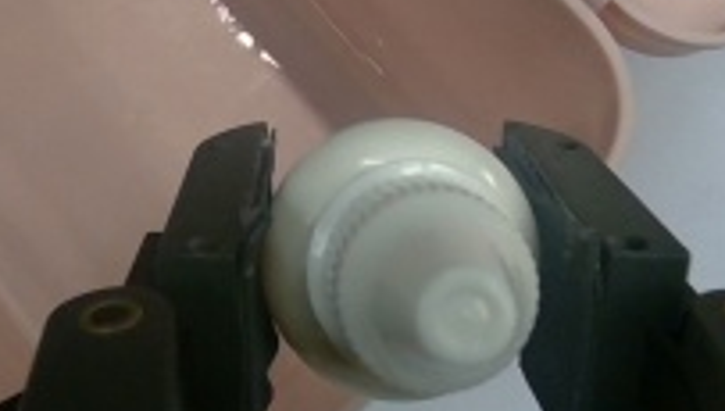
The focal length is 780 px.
> Judging from the image, how far is the point at column 180, row 287 from the point at column 130, row 209? Give it in centimetres.
19.9 centimetres.
> In this picture, how far from the camera is the point at column 169, row 205? Give it in centimetres.
26.6 centimetres.
> Let me know whether the point at column 130, row 209 is farther from the camera than 62 centimetres.
No.
> So how far away from us is the point at column 44, row 159 in this picture? Give it in centimetres.
26.3 centimetres.
> Could you estimate how far the point at column 305, row 212 is from the camera? Give it in centimetres.
8.5 centimetres.
> Camera distance of the point at column 180, row 287? Give it in centimetres.
7.6 centimetres.
> Depth order question: does the point at column 605, row 55 come after the point at column 208, row 76 going away from the camera?
No.
